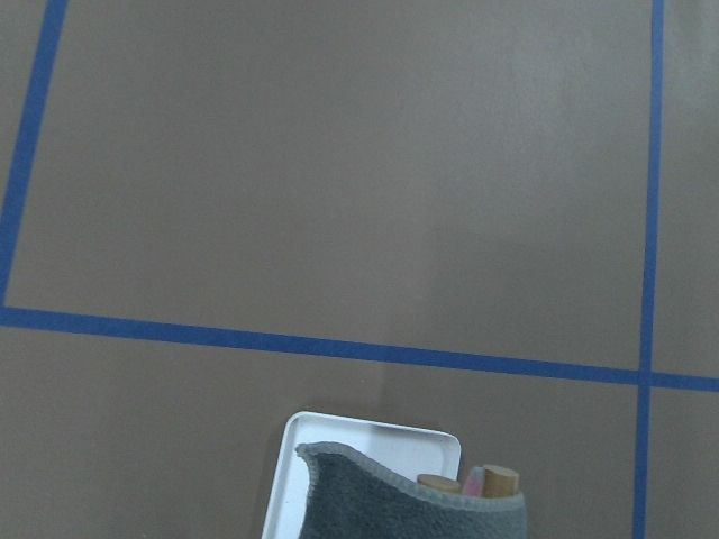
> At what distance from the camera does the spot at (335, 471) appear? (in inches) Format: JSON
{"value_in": 7.5}
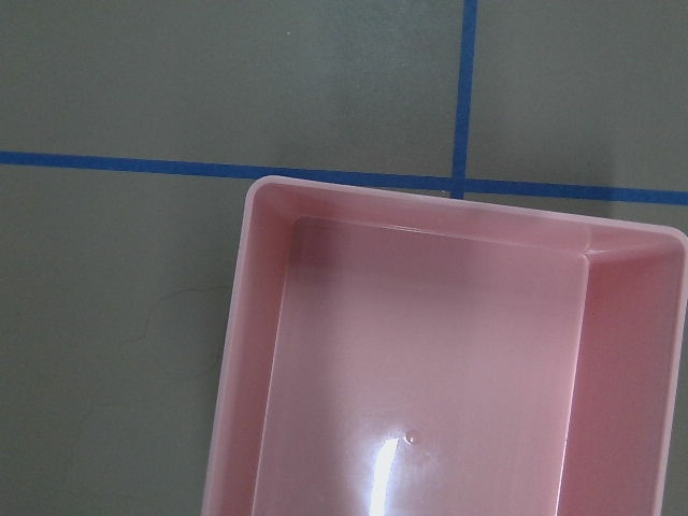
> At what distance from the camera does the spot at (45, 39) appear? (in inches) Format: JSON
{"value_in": 15.6}
